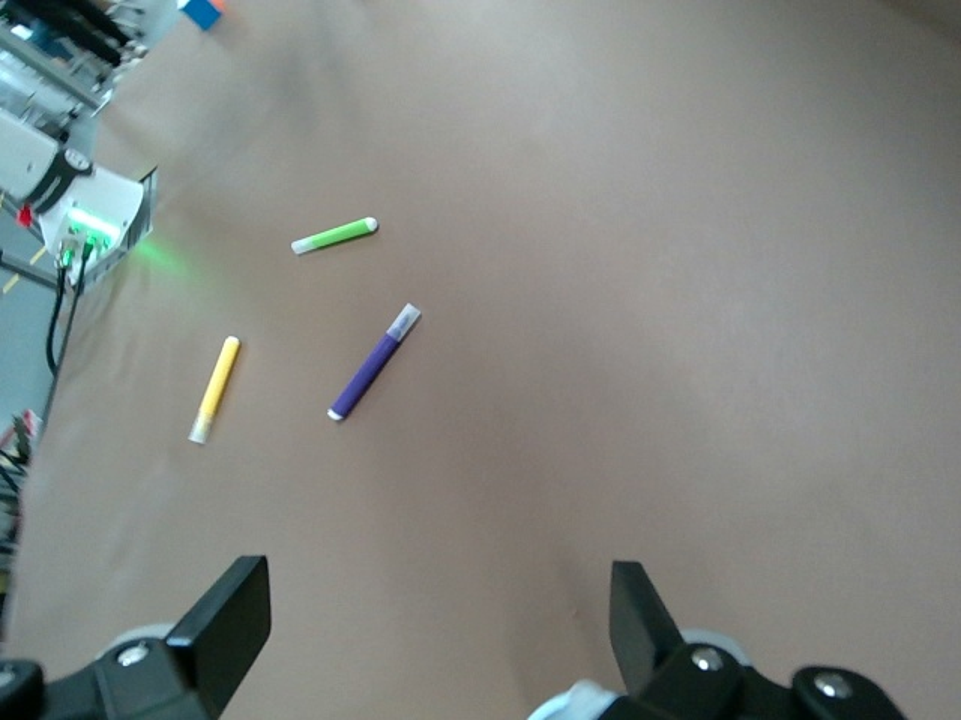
left/right distance from the fingertips to the blue marker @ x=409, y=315 left 5.6 centimeters
How much more forward travel do the fingers need to be level with the blue marker? 39.6 centimeters
My hand camera: how far up or down to the blue marker from my aim? up 5.9 centimeters
